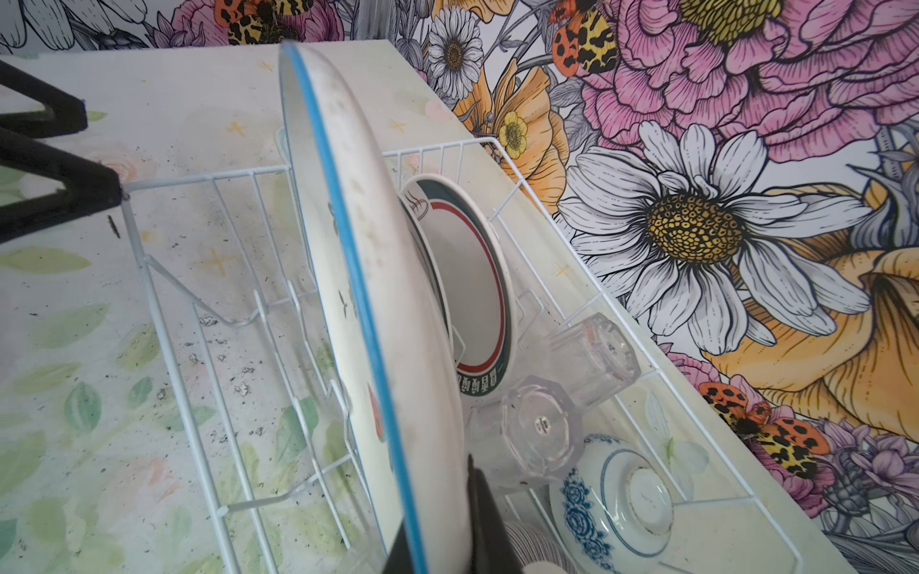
**Question:** Would you say the dish rack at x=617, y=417 is less than 20 inches from the gripper's fingertips? (yes/no)
**Answer:** yes

**Question:** Would you say the blue-patterned white bowl at x=610, y=501 is less than 6 inches from the gripper's fingertips? (yes/no)
**Answer:** no

